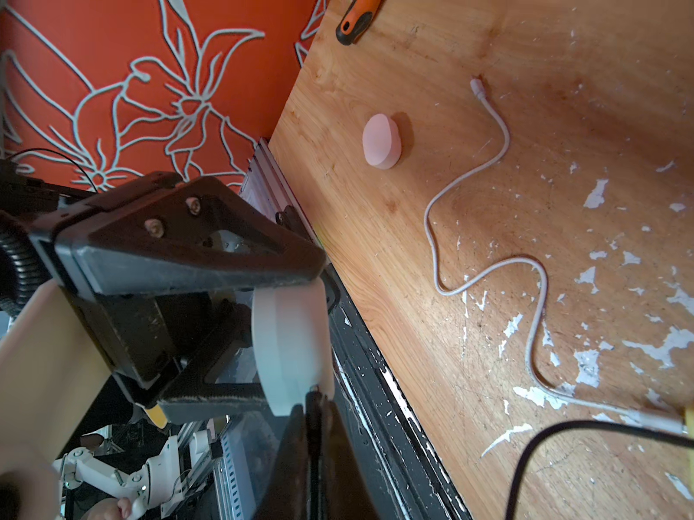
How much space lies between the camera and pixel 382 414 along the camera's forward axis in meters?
0.338

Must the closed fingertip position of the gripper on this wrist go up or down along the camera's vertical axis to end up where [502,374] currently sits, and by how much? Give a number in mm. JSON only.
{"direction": "down", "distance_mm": 38}

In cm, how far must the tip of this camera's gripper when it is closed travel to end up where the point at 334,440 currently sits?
2.1

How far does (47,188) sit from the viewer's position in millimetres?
146

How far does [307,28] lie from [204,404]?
0.615 metres

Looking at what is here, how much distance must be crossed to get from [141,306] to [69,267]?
2.9 cm

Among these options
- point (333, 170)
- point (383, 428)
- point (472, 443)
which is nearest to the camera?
point (472, 443)

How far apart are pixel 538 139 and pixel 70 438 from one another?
0.335 metres

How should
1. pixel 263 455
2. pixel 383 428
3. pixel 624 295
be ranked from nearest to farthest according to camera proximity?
pixel 624 295 < pixel 383 428 < pixel 263 455

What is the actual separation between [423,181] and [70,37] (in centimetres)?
53.9

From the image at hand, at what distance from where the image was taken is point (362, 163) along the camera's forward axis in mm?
390

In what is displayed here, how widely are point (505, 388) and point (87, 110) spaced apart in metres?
0.684

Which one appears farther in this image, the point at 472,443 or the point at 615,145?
the point at 472,443

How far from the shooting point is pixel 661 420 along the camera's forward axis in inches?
7.60

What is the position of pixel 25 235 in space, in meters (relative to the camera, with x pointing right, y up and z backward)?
(-0.131, 0.009, -0.105)

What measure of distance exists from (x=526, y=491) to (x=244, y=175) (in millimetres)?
668

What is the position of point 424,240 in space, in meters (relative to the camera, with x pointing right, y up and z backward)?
(0.079, 0.019, -0.316)

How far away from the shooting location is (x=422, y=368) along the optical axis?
0.305 metres

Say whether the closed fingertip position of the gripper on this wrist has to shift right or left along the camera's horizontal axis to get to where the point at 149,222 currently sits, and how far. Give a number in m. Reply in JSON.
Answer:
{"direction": "left", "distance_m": 0.061}

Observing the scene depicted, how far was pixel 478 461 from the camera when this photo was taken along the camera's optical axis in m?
0.262

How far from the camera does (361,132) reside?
39.6cm

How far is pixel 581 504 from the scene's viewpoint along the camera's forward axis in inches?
8.52

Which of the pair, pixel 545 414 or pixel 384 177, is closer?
pixel 545 414

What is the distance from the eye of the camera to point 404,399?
1.050ft

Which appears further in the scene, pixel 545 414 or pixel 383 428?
pixel 383 428

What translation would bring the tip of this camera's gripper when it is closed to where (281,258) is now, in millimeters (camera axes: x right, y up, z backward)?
(-13, 49, -3)

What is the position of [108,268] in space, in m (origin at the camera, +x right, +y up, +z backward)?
(-0.077, -0.002, -0.086)
